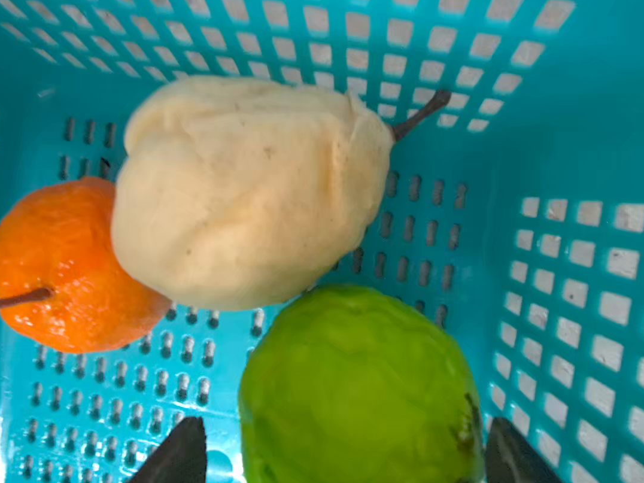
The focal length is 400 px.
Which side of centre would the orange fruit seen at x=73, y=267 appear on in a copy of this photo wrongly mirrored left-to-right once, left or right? Right
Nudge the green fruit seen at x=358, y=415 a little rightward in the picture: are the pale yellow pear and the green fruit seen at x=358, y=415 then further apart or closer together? Further apart
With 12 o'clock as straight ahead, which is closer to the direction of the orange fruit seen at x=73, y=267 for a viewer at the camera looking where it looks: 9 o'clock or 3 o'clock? 9 o'clock
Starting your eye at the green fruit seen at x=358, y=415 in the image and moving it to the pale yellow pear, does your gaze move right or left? Left
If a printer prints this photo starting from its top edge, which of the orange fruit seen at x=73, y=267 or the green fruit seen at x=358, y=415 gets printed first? The orange fruit
